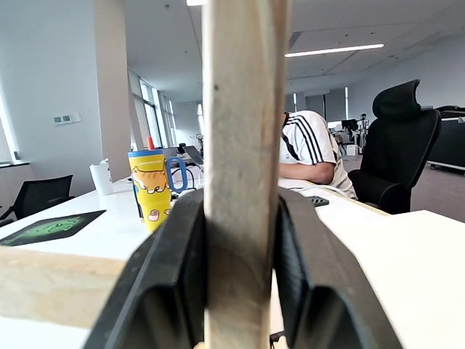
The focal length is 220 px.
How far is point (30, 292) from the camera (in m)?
0.10
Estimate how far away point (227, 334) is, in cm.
7.7
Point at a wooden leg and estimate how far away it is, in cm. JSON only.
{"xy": [244, 30], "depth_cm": 6.0}
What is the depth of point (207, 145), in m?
0.07
